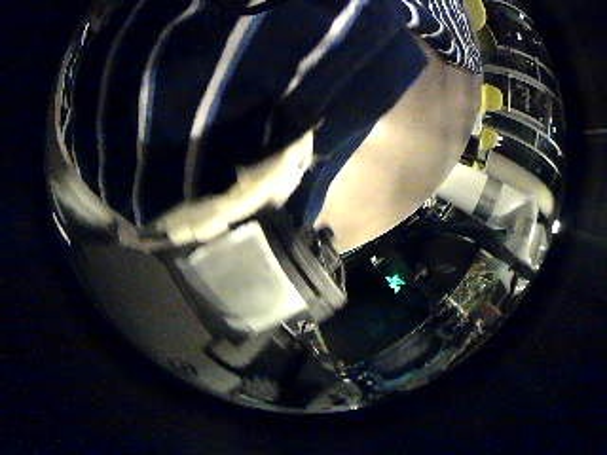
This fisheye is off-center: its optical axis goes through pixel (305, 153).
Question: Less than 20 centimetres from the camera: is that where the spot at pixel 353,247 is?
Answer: yes

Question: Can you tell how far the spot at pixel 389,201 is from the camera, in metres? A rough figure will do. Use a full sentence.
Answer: The spot at pixel 389,201 sits 0.10 metres from the camera.

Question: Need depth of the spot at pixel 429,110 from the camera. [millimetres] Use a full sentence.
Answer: Measured from the camera, the spot at pixel 429,110 is 92 millimetres away.

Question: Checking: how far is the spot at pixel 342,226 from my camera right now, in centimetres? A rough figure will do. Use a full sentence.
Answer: The range from the camera to the spot at pixel 342,226 is 9 centimetres.

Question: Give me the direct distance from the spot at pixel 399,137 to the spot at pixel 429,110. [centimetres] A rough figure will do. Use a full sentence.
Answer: As the crow flies, the spot at pixel 399,137 to the spot at pixel 429,110 is 5 centimetres.

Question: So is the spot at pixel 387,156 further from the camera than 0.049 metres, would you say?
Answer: yes

